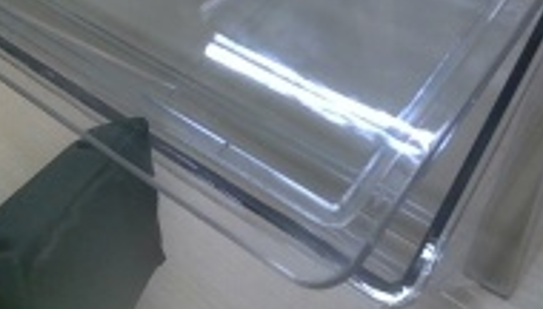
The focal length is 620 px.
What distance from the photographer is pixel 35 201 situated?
77 mm

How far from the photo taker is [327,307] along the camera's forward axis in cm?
18.1

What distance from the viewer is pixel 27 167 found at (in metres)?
0.235

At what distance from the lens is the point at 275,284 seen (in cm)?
18.8

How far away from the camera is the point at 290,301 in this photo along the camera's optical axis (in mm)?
184

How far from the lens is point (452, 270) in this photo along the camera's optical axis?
177 millimetres

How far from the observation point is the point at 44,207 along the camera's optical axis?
0.248 feet

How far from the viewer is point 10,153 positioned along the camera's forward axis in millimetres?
241

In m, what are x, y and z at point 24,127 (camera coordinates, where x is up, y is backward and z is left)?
(0.011, -0.246, 0.092)

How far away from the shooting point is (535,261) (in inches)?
6.92
